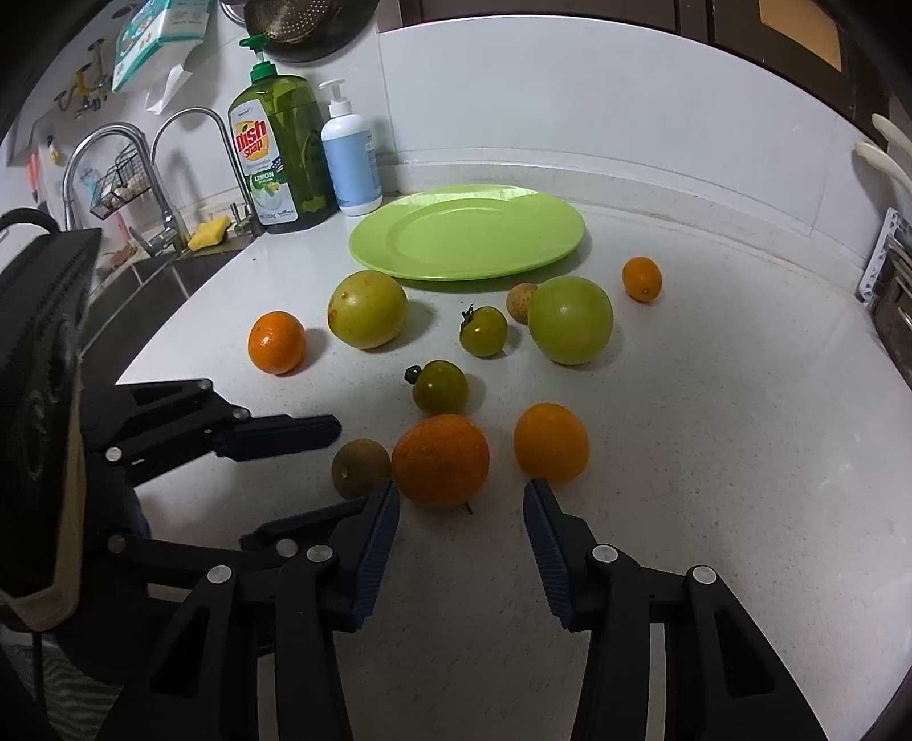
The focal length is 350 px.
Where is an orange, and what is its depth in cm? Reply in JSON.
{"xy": [549, 438], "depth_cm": 13.9}
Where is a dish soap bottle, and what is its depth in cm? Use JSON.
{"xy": [277, 122], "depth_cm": 27.2}
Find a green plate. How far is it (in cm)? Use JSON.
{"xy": [457, 232], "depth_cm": 31.4}
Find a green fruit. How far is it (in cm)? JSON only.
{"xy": [571, 317], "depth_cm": 16.9}
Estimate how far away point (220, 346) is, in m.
0.25
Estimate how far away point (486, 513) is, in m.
0.15
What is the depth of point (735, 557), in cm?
11.4
